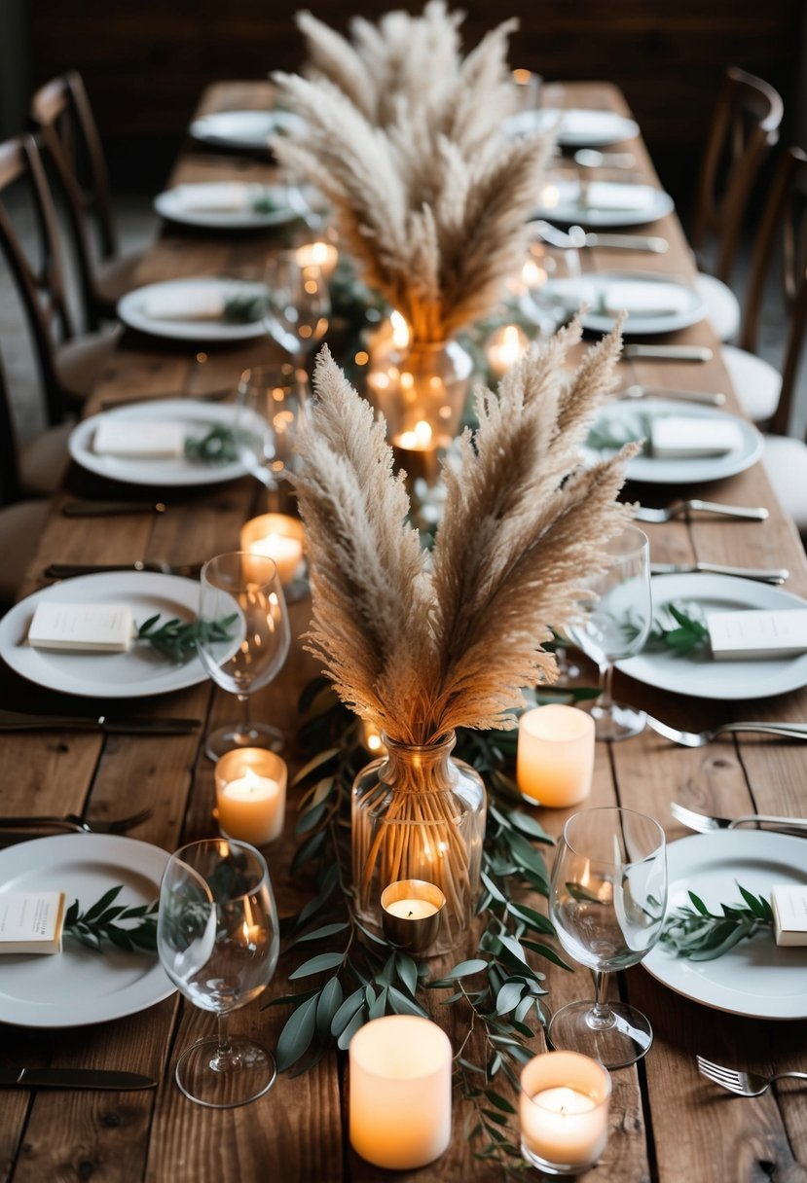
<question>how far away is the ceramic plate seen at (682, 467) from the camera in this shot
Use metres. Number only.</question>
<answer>2.63</answer>
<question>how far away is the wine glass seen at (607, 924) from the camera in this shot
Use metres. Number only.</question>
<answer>1.67</answer>
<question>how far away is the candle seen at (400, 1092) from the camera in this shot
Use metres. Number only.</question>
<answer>1.57</answer>
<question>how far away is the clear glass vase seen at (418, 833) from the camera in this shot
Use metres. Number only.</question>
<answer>1.77</answer>
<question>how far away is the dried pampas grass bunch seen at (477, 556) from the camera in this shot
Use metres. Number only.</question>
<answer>1.63</answer>
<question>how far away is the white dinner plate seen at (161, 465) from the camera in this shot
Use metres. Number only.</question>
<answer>2.66</answer>
